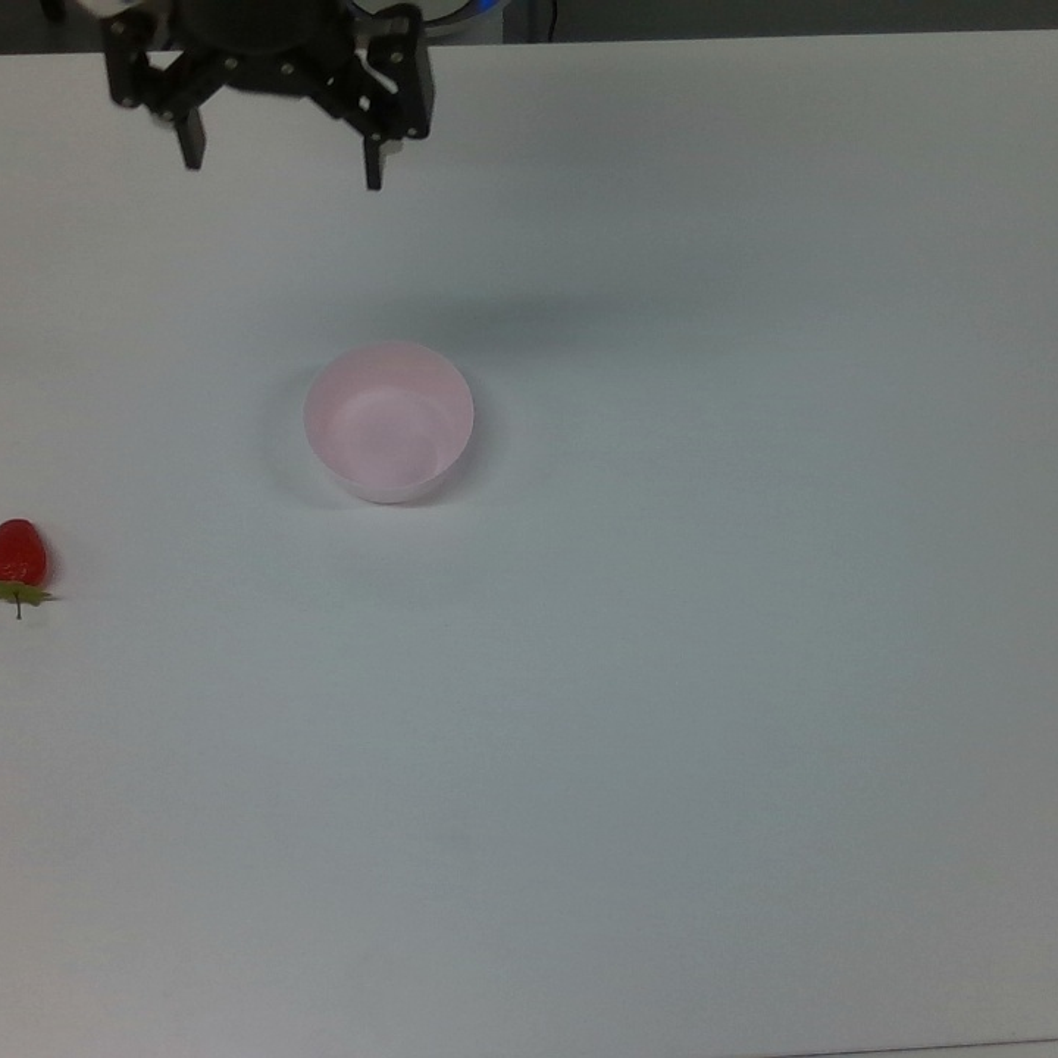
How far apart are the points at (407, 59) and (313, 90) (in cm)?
4.8
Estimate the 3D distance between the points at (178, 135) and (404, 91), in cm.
12.3
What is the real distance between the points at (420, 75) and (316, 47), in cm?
5.3
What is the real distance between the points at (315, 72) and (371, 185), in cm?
8.1
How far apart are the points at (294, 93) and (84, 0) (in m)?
0.145
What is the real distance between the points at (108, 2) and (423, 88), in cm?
17.9
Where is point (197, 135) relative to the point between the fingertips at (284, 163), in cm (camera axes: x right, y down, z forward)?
-4.2, -1.1, -1.1
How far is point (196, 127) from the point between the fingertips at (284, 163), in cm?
4.7
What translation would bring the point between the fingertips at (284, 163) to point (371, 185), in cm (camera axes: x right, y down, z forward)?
4.5, 1.3, -0.7
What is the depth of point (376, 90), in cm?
63.0
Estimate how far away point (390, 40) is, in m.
0.578
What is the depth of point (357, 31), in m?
0.583
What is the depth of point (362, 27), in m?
0.583
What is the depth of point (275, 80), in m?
0.603
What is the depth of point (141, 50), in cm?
61.9
